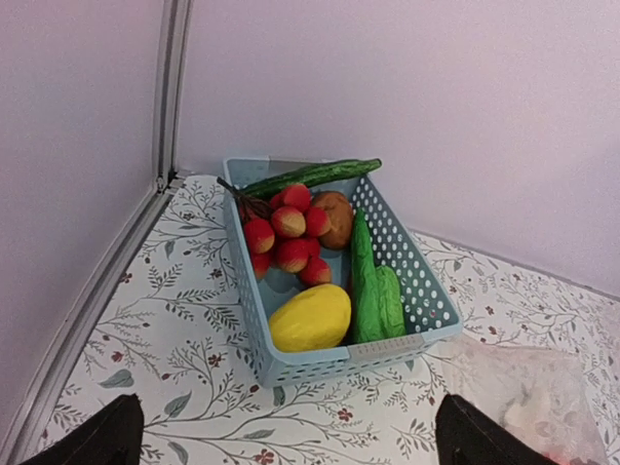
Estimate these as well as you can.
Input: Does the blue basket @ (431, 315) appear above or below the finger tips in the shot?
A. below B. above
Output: B
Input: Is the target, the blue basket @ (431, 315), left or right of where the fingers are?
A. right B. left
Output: A
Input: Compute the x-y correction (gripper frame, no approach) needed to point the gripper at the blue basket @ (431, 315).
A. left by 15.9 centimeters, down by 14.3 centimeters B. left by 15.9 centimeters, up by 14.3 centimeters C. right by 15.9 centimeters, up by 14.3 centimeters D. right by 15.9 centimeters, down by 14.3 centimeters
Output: D
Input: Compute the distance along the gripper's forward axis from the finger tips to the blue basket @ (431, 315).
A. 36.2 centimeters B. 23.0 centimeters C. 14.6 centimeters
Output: B
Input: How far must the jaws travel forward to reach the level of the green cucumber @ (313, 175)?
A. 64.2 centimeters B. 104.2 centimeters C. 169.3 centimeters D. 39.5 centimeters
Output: D
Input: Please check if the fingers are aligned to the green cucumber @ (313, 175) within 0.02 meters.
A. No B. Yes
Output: A
